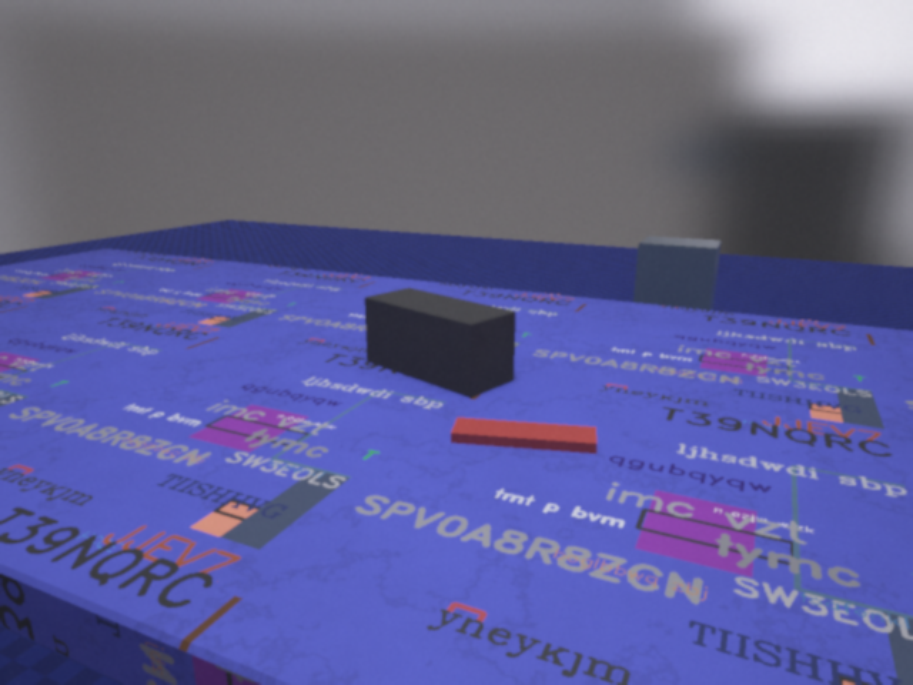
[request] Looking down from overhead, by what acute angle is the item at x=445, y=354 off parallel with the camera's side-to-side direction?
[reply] Approx. 43°
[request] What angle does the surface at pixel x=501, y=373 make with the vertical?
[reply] Approx. 0°
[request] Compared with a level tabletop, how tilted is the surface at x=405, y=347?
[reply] Approx. 90°
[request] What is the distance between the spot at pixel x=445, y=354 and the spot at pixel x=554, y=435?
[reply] Approx. 9.8 cm
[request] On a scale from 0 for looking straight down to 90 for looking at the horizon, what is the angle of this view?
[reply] Approx. 73°
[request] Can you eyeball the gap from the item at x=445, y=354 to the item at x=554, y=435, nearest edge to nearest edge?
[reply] Approx. 4.1 cm
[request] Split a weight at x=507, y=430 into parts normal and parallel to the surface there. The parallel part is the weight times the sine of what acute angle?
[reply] Approx. 1°
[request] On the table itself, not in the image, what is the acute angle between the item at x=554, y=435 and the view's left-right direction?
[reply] Approx. 9°
